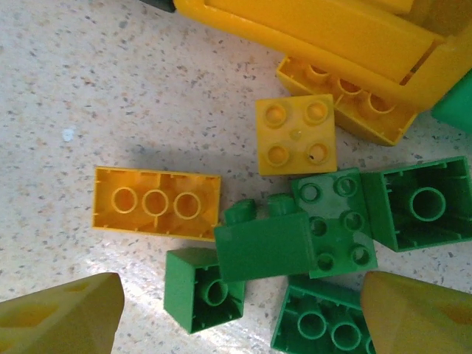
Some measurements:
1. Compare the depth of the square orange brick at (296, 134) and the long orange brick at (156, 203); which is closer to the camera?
square orange brick
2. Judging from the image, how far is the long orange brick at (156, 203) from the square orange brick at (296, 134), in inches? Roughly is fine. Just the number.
3
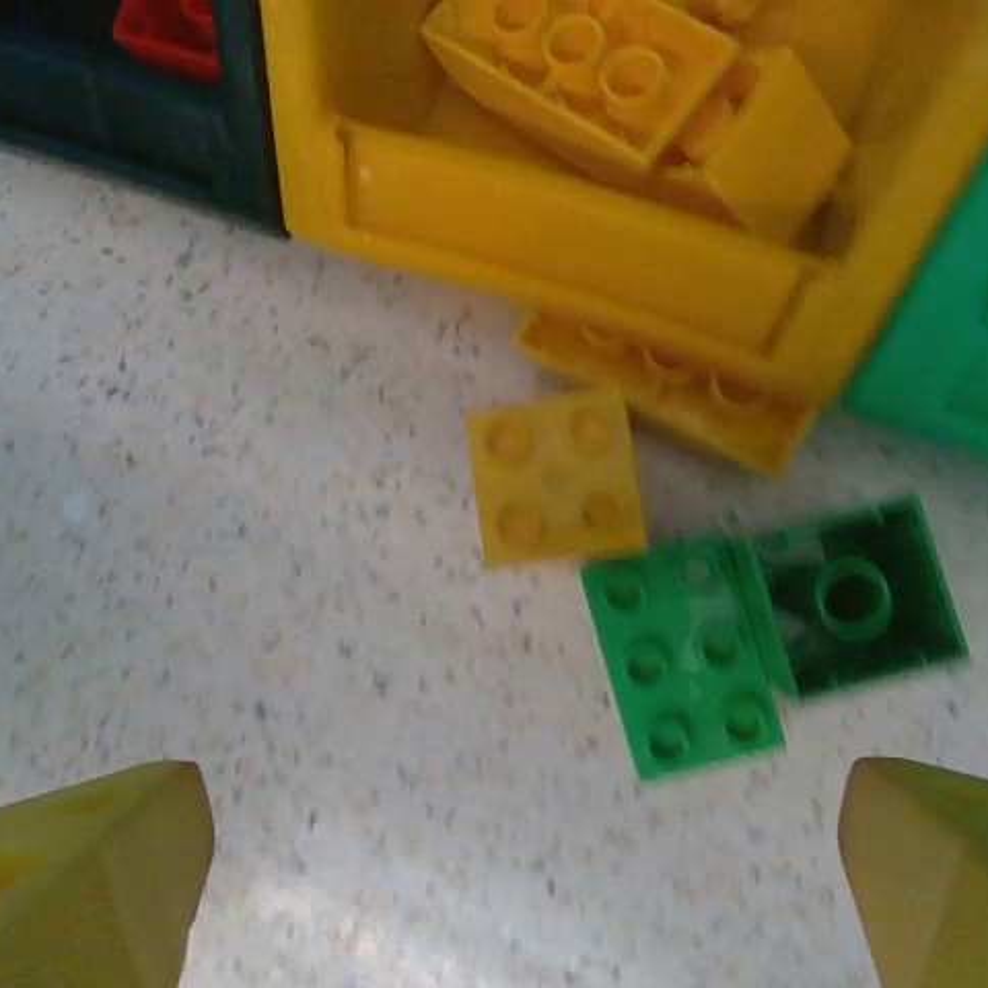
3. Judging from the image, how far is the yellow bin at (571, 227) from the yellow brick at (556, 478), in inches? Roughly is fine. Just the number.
2
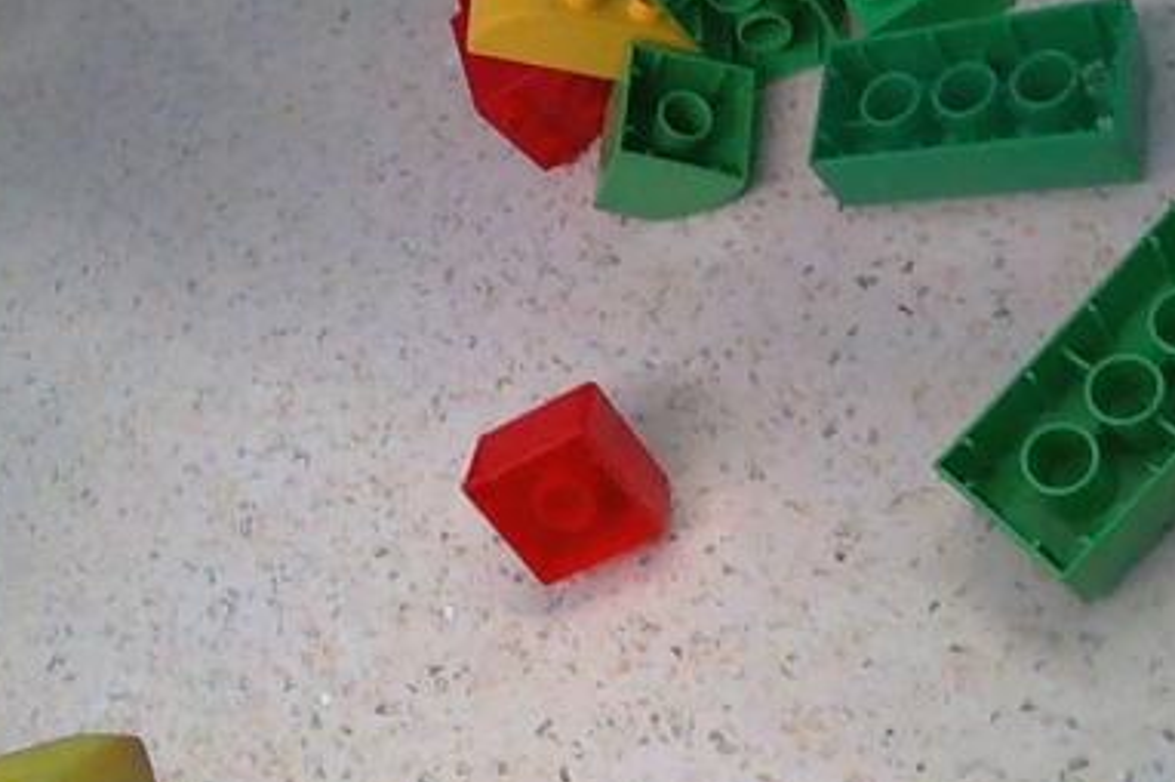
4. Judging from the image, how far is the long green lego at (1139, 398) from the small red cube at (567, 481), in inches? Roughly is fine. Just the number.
4
